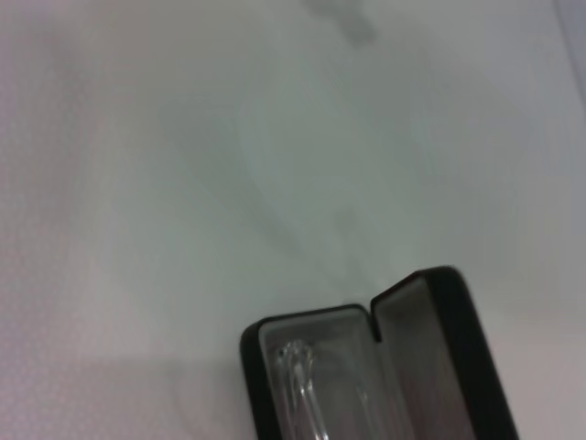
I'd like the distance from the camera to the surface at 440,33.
It's roughly 39.1 cm from the lens.
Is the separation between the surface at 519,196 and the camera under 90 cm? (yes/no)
yes
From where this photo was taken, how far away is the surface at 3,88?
21.8 cm from the camera.
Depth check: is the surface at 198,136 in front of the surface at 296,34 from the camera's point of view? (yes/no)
yes
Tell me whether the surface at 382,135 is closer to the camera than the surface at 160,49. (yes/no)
no
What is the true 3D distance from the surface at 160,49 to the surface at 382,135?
It's about 13.2 cm.
